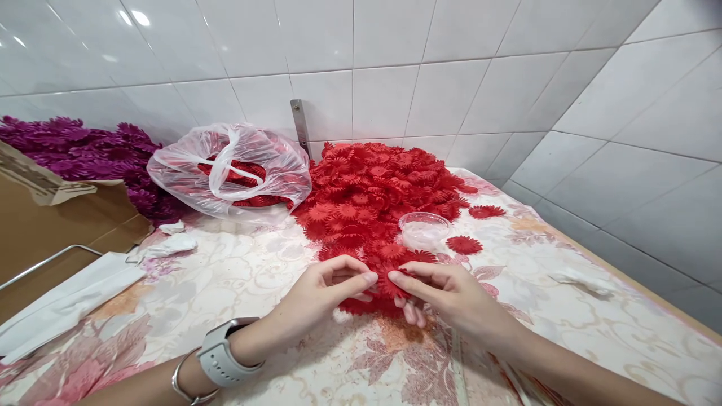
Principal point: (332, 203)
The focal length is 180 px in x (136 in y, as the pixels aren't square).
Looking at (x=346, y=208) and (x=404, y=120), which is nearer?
(x=346, y=208)

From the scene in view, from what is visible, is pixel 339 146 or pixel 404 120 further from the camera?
pixel 404 120

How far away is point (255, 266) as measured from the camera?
288 millimetres

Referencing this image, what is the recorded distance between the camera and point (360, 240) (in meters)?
0.31

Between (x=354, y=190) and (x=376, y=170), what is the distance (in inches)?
2.73

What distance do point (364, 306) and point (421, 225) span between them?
17.9 cm

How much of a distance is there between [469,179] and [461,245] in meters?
0.33

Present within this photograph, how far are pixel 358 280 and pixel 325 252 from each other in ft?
0.43

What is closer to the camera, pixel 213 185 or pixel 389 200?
pixel 213 185

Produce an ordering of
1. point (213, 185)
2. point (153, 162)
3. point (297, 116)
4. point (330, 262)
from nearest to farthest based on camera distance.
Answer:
point (330, 262) → point (213, 185) → point (153, 162) → point (297, 116)

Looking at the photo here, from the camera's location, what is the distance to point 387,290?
17.8 cm

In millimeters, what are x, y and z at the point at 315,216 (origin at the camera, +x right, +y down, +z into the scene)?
(-30, 29, 307)

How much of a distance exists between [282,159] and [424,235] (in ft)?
1.06

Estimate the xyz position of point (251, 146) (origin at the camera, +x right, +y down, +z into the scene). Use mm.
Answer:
(-158, -148, 346)

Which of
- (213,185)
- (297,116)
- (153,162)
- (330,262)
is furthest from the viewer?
(297,116)

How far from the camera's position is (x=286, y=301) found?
16.3 centimetres

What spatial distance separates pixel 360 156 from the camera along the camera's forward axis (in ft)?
1.16

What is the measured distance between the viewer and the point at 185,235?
35.9 centimetres

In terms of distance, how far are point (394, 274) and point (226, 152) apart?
33.8cm

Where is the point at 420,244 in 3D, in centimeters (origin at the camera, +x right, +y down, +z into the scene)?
(13.0, 8.1, 26.6)

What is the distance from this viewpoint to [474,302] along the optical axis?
0.479ft

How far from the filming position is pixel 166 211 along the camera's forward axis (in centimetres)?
42.4

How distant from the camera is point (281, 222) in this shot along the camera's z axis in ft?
1.22
